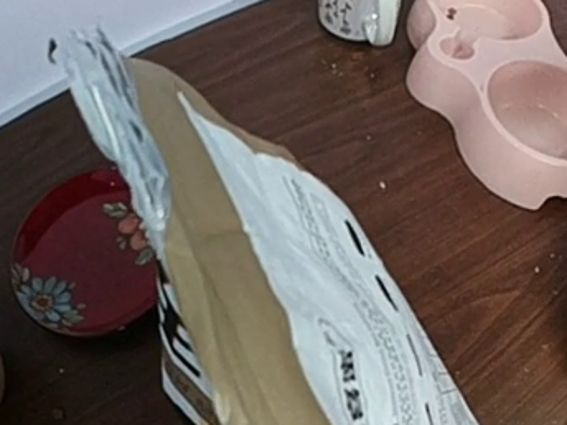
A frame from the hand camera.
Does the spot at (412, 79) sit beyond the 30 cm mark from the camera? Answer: Yep.
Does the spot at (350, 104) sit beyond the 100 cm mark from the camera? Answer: Nope.
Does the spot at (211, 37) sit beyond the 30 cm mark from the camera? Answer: Yep.
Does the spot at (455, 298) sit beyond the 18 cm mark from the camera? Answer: Yep.
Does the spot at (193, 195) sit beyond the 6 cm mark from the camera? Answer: Yep.
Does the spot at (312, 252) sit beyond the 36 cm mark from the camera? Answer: Nope.
